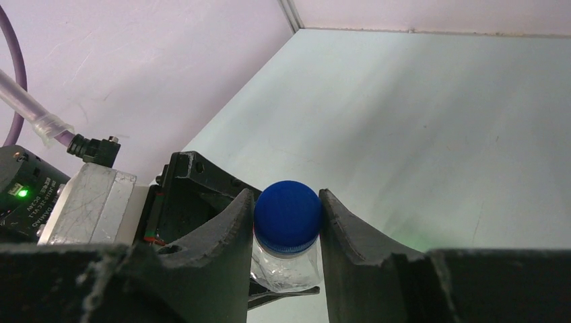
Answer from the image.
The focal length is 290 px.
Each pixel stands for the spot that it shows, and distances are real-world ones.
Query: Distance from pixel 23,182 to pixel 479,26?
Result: Approximately 73.8 cm.
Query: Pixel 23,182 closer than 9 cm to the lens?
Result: no
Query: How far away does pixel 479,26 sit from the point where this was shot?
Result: Around 57.9 cm.
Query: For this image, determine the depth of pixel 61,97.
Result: I'd say 60.1 cm.
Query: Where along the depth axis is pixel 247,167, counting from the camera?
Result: That's 61.9 cm.
